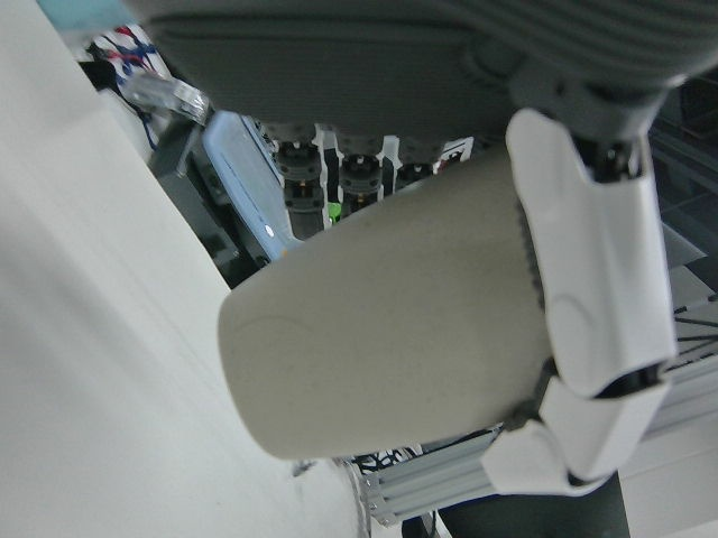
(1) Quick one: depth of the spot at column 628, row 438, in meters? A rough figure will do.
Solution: Approximately 0.09 m.
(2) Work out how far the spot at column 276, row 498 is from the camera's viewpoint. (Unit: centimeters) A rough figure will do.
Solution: Approximately 42 cm.
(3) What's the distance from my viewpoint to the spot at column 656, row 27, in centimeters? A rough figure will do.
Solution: Approximately 6 cm.
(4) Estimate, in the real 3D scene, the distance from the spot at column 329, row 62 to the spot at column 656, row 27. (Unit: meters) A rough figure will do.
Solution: Approximately 0.05 m.
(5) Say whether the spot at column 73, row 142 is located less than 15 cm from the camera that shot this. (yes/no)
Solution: No.
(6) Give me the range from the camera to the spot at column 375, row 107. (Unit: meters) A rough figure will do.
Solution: Approximately 0.09 m.
